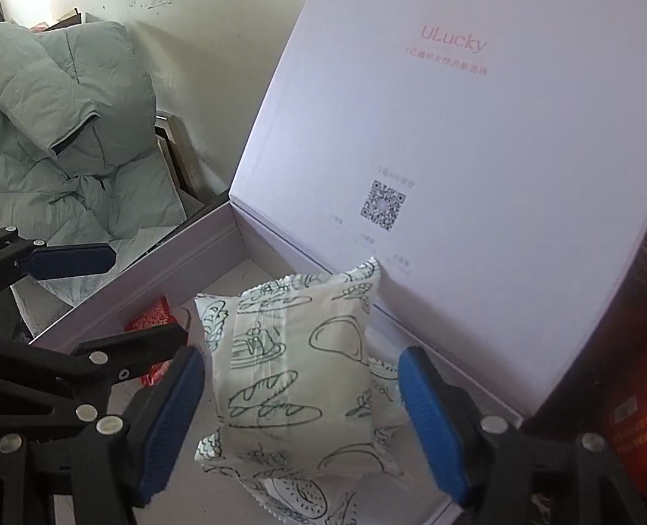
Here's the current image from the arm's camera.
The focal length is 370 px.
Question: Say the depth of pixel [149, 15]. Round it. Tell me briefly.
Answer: Pixel [149, 15] sits 52 centimeters from the camera.

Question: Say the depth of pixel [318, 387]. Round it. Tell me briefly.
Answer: Pixel [318, 387] sits 12 centimeters from the camera.

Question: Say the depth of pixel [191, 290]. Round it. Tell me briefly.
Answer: Pixel [191, 290] sits 26 centimeters from the camera.

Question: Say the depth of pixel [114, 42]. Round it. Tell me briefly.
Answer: Pixel [114, 42] sits 56 centimeters from the camera.

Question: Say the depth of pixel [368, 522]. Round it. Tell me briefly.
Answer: Pixel [368, 522] sits 15 centimeters from the camera.

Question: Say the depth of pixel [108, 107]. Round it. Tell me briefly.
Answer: Pixel [108, 107] sits 57 centimeters from the camera.

